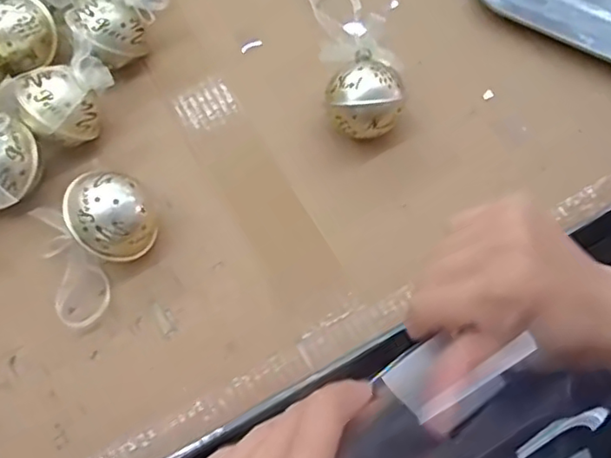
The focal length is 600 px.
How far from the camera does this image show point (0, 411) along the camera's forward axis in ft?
1.208

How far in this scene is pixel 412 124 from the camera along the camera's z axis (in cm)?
43.1

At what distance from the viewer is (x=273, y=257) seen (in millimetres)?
397

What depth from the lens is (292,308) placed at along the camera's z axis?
38.2cm

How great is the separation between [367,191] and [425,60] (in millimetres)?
123

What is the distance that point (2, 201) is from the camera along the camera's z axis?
381mm

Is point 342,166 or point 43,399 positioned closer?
point 43,399

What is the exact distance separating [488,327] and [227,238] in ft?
0.672

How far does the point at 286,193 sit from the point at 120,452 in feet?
0.632

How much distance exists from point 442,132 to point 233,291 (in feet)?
0.611

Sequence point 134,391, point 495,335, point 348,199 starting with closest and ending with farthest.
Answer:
point 495,335, point 134,391, point 348,199

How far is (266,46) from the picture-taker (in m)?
0.478

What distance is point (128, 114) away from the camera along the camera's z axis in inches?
18.10

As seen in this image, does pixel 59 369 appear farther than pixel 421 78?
No

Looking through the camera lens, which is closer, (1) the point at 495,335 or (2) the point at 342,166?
(1) the point at 495,335

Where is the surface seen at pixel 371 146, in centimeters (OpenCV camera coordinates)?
(4.7, -5.9, 42.8)

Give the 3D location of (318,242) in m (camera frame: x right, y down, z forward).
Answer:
(0.008, 0.009, 0.399)

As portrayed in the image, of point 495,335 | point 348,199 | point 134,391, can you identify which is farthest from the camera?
point 348,199

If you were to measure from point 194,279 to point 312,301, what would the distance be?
0.259 ft

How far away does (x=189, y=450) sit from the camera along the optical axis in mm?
354

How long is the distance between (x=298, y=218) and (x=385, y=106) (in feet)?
0.309

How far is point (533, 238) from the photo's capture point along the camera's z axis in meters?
0.261

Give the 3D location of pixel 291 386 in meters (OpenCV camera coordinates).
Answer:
(-0.009, 0.094, 0.362)
